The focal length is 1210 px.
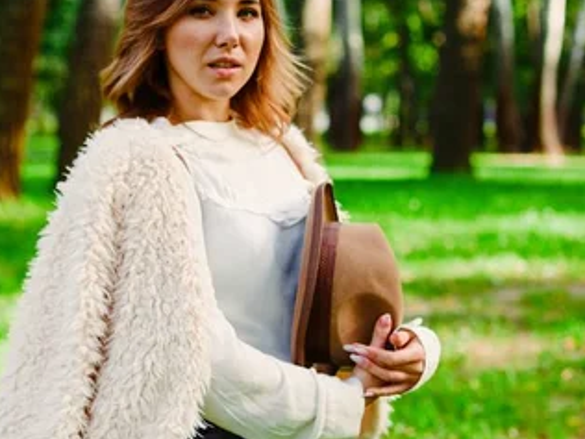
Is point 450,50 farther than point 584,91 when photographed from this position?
No

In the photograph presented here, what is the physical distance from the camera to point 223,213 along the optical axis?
2.39 m

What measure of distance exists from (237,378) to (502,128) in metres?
31.1

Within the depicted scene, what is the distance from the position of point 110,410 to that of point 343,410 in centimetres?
45

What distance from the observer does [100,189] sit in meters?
2.27

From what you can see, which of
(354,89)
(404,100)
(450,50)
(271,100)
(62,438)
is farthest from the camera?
(404,100)

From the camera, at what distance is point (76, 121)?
50.9ft

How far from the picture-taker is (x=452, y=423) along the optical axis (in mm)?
6656

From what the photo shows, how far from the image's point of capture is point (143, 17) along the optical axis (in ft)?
8.18

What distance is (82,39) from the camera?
15417 millimetres

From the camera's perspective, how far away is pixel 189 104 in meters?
2.56

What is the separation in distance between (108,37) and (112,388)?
13904 mm

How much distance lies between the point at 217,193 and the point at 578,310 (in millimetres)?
7364

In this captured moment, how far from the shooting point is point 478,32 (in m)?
21.1

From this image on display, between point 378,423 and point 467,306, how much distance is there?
6.98 metres

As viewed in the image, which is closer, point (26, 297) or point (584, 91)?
point (26, 297)

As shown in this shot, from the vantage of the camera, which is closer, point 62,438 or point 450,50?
point 62,438

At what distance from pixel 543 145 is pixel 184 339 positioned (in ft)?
101

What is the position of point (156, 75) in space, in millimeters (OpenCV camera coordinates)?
(-291, -309, 2571)

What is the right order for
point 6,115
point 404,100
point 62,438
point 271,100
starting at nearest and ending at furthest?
1. point 62,438
2. point 271,100
3. point 6,115
4. point 404,100

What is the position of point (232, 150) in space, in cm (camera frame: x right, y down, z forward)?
(-13, -15, 255)

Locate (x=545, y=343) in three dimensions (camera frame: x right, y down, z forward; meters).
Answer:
(1.76, 0.87, 8.51)

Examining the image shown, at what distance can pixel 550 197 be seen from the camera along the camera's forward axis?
704 inches
